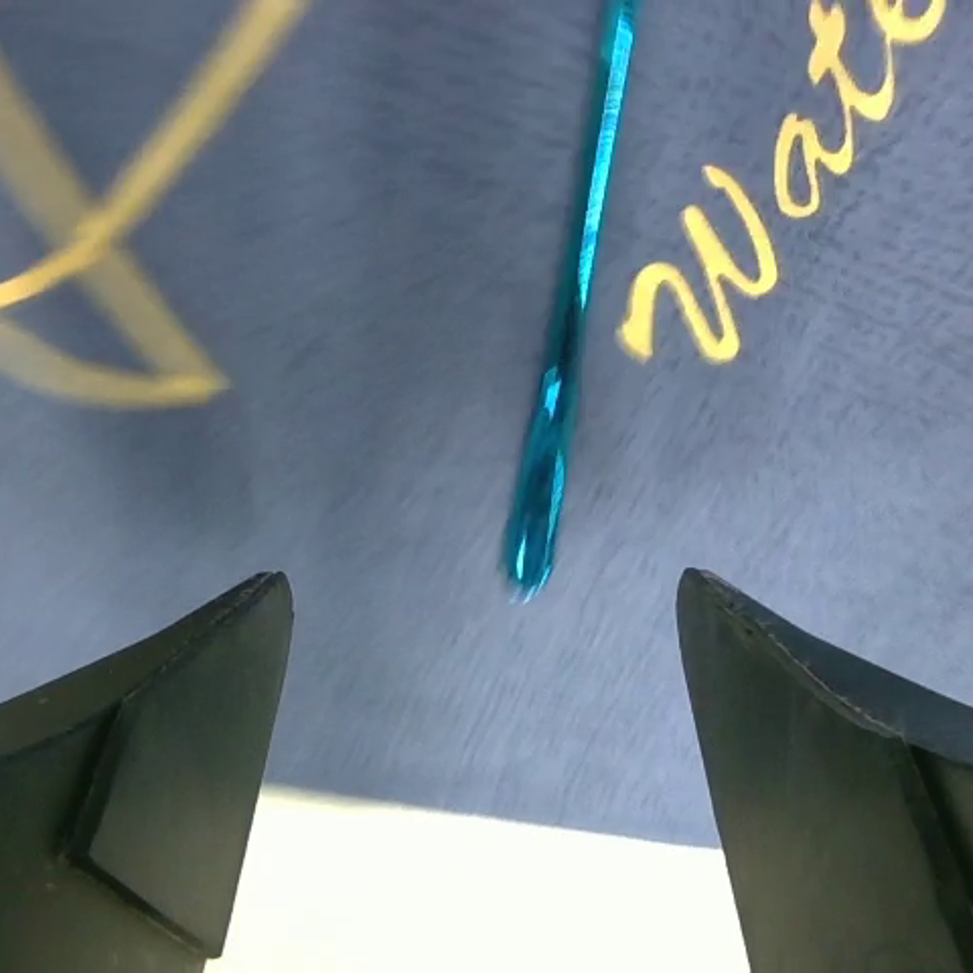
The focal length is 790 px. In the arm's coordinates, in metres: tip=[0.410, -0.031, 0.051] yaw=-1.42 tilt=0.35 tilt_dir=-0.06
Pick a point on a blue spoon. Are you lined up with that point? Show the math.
Blue spoon: at (540, 487)
Going straight down, the gripper lands at: (473, 517)
Gap right in the image: about 0.014 m
Gap up in the image: about 0.007 m
Image right, in the arm's axes = (cos(yaw), sin(yaw)) = (cos(-1.42), sin(-1.42)) = (0.150, -0.989)
Image up, in the arm's axes = (-sin(yaw), cos(yaw)) = (0.989, 0.150)
Move = gap right * image right + gap up * image up = 0.014 * (0.150, -0.989) + 0.007 * (0.989, 0.150) = (0.009, -0.013) m
Goal = tip + move = (0.410, -0.031) + (0.009, -0.013) = (0.419, -0.044) m
Length of the move = sqrt(0.009^2 + (-0.013)^2) = 0.016 m
Lined up (within 0.02 m)? 0.016 < 0.02, so yes
